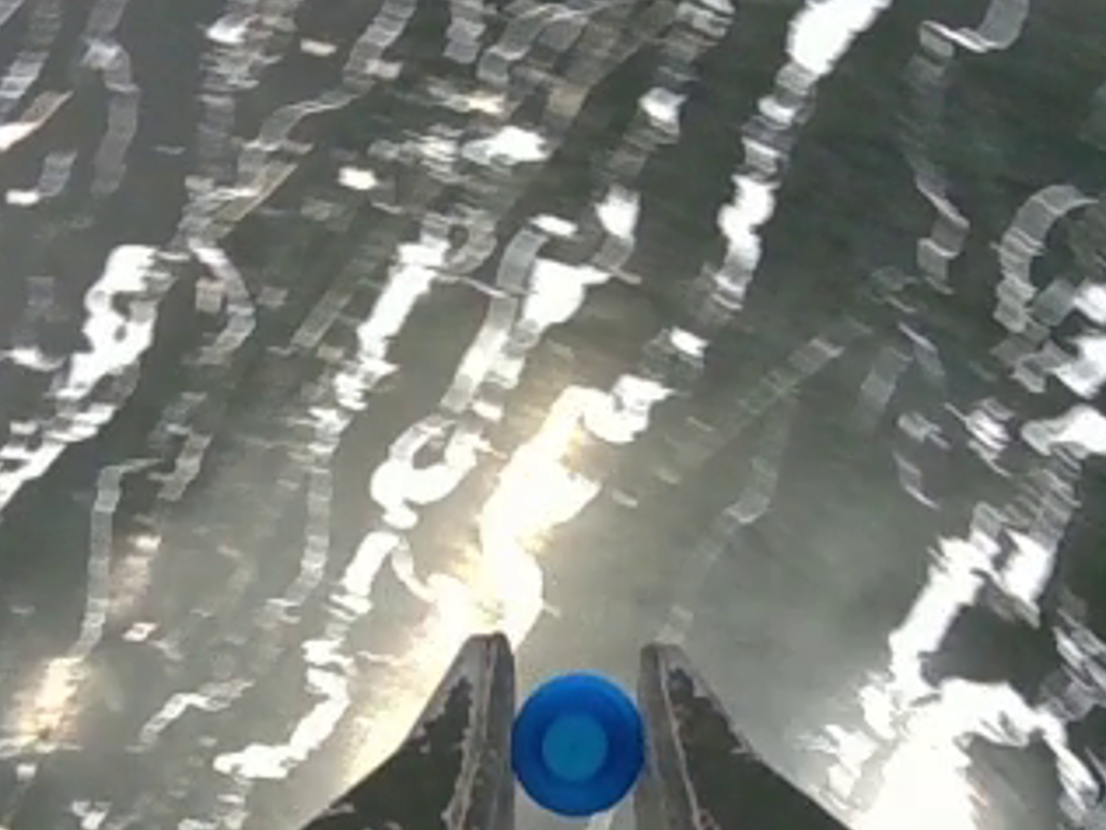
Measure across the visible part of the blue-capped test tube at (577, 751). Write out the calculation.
Physical span ≈ 1.3 cm
Edge pixels: (577, 674), (577, 817)
Span in the image = 817 − 674 = 143 px
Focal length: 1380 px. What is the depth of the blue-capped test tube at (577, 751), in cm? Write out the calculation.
Distance from the camera = focal length × physical span / span in the image = 1380 × 1.3 / 143 = 12.5 cm
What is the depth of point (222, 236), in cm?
45.9
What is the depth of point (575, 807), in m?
0.125
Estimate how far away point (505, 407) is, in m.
0.418
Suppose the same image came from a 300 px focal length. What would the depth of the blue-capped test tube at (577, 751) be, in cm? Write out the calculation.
Distance from the camera = focal length × physical span / span in the image = 300 × 1.3 / 143 = 2.7 cm
